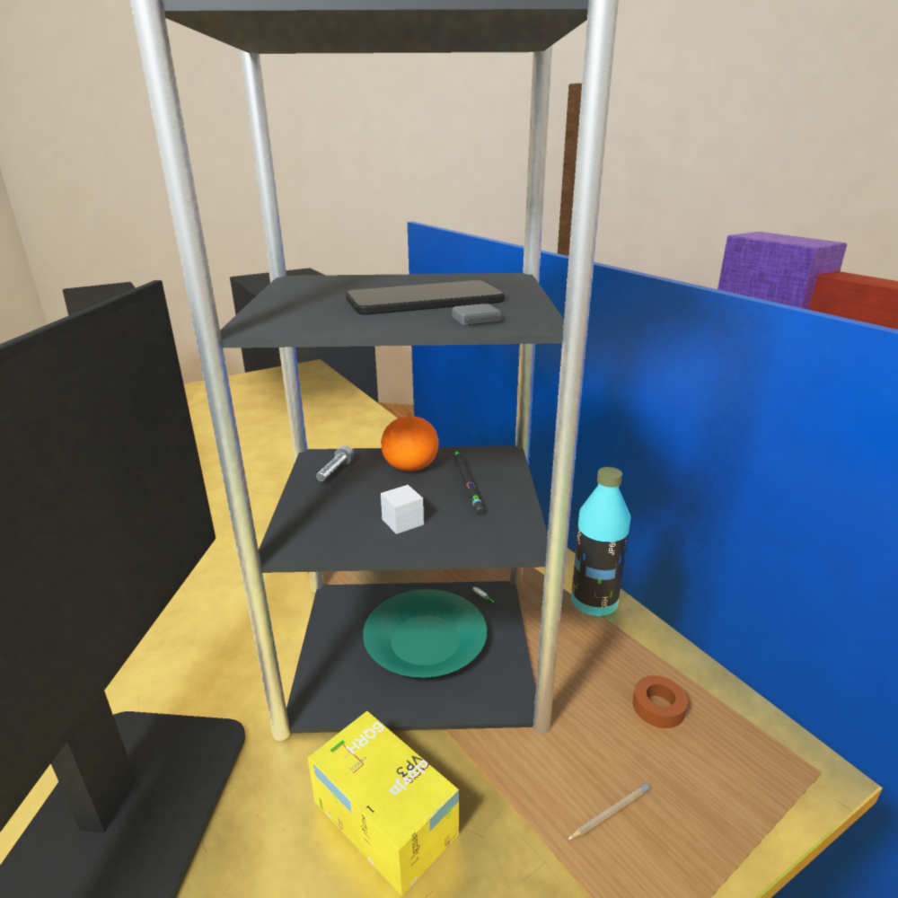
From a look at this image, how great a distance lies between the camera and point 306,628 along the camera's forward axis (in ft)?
2.757

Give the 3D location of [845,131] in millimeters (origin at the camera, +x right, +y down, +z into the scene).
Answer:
(1670, -1337, 2648)

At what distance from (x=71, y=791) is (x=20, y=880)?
82mm

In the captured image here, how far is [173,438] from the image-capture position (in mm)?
674

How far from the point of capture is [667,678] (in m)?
0.743

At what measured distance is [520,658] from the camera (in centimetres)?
78.9

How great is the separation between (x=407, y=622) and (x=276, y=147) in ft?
9.625

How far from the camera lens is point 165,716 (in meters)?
0.714

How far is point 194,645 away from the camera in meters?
0.826

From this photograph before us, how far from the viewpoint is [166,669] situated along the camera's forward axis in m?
0.789

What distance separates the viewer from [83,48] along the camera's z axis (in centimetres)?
304.2

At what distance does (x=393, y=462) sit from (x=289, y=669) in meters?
0.297

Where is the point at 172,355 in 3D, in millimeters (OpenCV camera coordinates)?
(-293, -99, 667)

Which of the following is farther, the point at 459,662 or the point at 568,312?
the point at 459,662

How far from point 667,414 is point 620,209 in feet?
6.860

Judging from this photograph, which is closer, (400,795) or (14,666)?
(14,666)

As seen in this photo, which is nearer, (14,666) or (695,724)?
(14,666)

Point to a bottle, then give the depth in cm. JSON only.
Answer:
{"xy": [601, 547], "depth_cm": 81.6}
